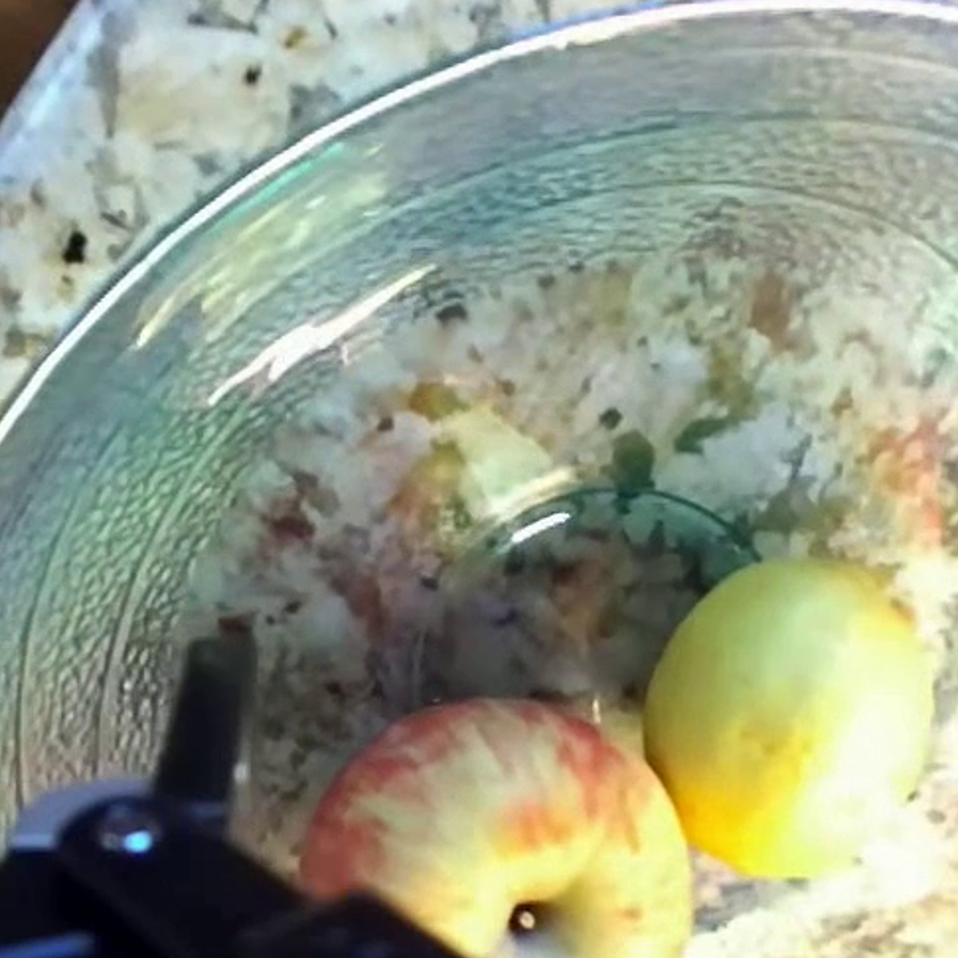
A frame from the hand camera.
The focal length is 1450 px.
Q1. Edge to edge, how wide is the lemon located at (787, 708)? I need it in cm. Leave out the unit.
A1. 5.9

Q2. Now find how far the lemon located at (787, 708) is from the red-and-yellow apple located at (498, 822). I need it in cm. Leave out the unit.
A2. 6.5

